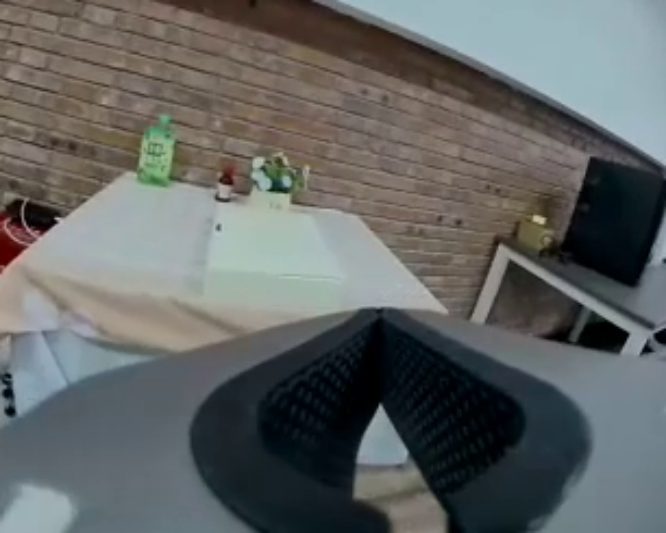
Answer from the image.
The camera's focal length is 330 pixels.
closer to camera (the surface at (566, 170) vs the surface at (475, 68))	the surface at (475, 68)
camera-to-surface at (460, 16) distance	0.828 metres
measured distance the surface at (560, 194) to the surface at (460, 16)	1.190 metres
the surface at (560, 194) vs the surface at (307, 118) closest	the surface at (307, 118)
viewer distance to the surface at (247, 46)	0.858 metres
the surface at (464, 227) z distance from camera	1.407 metres
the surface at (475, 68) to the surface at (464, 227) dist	0.703 metres
